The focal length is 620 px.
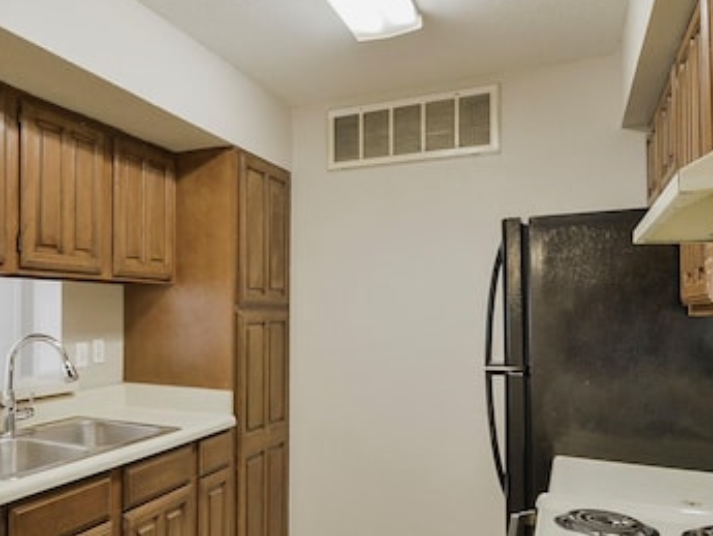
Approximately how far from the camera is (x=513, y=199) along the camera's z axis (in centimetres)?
304

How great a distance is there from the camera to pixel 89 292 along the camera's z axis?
2667mm

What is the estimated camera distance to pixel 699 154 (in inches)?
71.3

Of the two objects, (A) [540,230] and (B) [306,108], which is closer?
(A) [540,230]

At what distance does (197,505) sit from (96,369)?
0.79 meters

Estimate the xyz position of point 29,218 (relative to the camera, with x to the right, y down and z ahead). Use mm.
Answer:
(-1134, -174, 2006)

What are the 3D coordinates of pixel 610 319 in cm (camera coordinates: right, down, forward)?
(81, 18, 218)

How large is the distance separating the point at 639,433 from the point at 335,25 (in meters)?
1.81

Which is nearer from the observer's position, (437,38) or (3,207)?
(3,207)

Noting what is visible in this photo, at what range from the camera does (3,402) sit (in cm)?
206

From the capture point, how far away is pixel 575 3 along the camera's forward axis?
247 cm

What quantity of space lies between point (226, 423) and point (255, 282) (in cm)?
70

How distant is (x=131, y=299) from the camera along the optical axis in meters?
2.92

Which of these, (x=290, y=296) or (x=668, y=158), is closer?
(x=668, y=158)

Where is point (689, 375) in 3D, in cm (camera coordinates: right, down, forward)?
(101, 34, 209)

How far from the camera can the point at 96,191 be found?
2340mm

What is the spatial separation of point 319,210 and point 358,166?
0.30 meters

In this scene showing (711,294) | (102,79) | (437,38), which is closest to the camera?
(711,294)

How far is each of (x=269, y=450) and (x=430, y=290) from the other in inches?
44.9

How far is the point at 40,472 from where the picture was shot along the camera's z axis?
1634mm

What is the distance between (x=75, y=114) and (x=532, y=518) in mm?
2136

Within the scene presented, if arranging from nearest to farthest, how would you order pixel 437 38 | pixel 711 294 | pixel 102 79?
pixel 711 294, pixel 102 79, pixel 437 38

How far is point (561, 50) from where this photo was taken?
9.49 ft
